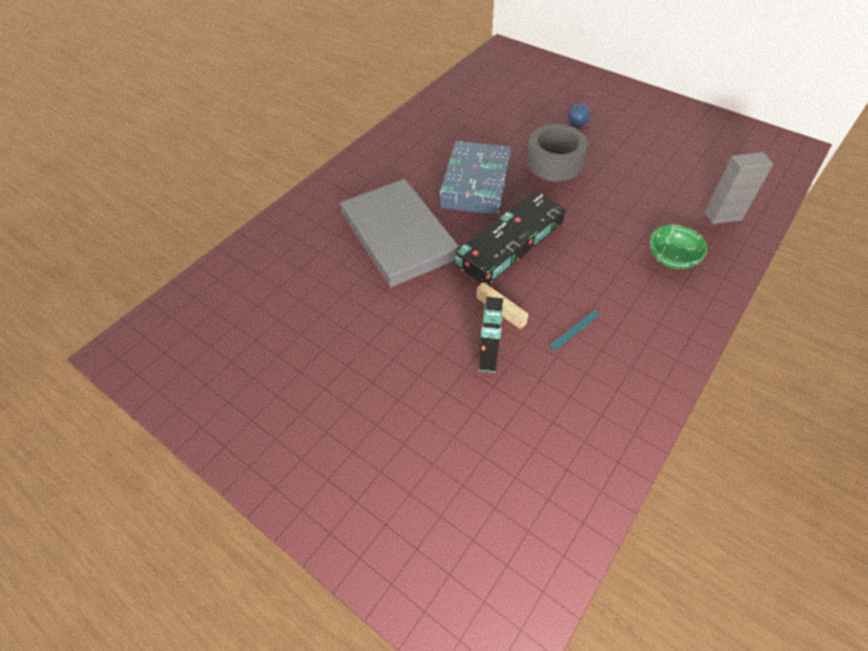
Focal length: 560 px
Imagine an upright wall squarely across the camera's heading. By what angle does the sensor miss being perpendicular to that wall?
36°
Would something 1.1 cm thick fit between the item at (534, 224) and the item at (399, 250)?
no
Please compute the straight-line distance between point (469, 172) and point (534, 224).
16.3 cm
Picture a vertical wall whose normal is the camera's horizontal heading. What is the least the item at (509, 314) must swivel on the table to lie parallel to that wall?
45°
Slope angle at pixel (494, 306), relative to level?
0°
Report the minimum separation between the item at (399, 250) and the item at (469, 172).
3.2 cm
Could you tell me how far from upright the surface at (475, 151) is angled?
90°
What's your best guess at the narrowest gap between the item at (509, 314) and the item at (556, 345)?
5.1 cm
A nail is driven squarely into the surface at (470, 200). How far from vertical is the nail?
89°
